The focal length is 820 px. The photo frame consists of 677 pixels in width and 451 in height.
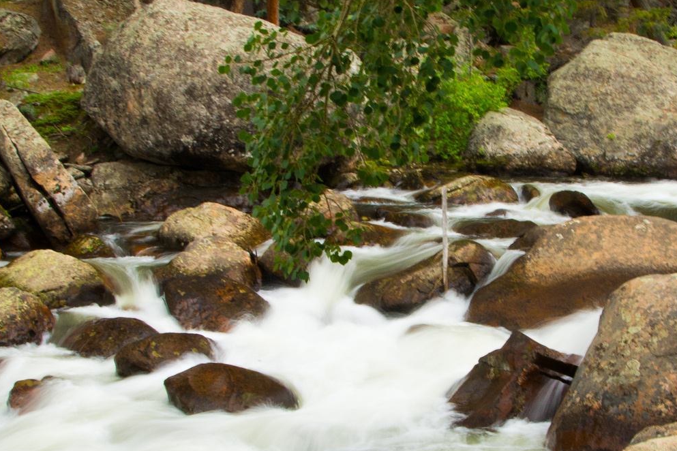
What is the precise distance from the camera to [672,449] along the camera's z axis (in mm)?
3707

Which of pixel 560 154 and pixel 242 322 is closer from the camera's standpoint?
pixel 242 322

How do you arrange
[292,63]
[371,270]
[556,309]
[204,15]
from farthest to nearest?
[204,15] → [371,270] → [556,309] → [292,63]

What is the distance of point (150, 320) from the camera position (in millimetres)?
10321

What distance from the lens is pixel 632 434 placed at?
5.69 metres

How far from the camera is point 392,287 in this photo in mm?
10235

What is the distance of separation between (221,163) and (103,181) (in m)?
2.11

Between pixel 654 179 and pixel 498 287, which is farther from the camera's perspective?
pixel 654 179

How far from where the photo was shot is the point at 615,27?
23.2m

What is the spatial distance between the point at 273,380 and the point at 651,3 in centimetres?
2217

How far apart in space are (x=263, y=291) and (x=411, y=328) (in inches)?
94.9

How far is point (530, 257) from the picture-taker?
9.30m

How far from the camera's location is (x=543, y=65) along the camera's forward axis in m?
4.87

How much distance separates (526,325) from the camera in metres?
8.77

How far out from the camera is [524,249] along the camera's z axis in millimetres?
10250

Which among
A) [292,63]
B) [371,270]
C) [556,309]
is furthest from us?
[371,270]

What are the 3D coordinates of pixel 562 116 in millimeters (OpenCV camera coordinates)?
(4864, -2351, 17705)

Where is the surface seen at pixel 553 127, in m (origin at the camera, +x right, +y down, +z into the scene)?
(4.68, -2.12, 17.72)

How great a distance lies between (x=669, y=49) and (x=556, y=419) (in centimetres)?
1491

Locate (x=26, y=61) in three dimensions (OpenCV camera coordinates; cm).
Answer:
(-757, -397, 2152)

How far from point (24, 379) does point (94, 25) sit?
49.3ft

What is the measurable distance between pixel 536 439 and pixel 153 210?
33.1ft

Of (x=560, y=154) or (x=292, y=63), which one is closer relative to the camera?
(x=292, y=63)
